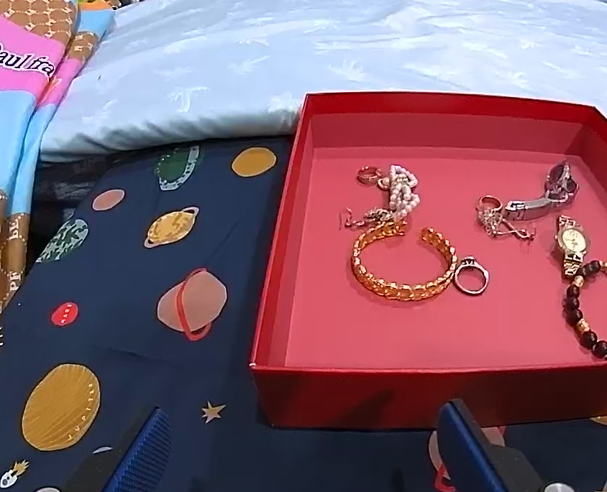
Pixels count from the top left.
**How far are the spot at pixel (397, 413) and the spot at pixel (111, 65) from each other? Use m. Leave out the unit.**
0.502

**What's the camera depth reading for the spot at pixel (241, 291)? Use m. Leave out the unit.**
0.245

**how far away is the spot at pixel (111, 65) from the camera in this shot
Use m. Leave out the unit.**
0.472

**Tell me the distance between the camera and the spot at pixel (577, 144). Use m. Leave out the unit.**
0.314

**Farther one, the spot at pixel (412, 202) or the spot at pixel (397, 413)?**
spot at pixel (412, 202)

